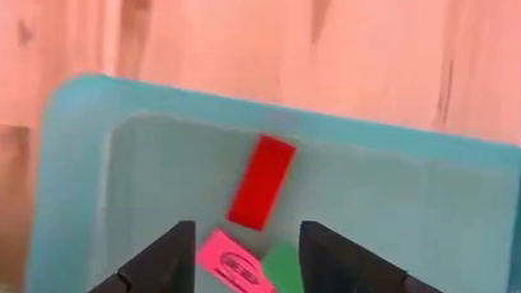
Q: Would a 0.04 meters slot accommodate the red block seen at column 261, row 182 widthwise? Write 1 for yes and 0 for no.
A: 1
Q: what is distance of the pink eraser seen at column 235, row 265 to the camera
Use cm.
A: It's about 22.6 centimeters away.
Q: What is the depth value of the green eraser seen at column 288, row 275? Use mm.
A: The camera is 222 millimeters from the green eraser seen at column 288, row 275.
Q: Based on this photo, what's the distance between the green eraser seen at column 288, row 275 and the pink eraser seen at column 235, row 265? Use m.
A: ~0.029 meters
